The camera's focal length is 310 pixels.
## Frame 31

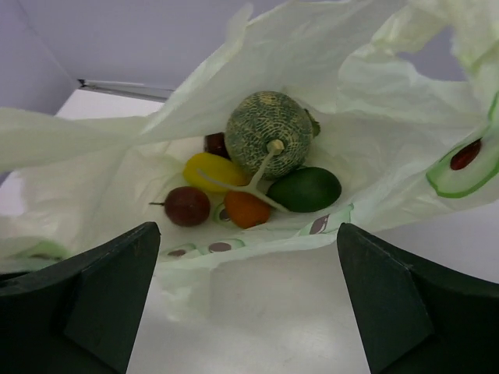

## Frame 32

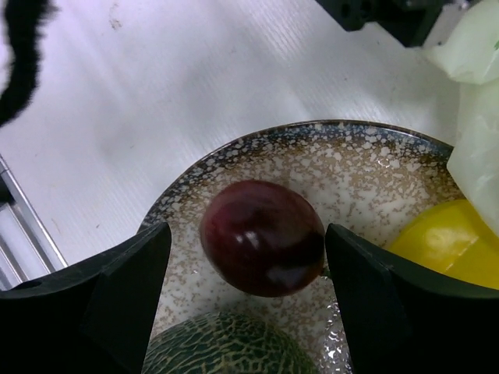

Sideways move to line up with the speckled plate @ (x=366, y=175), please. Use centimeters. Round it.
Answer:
7 cm right, more or less.
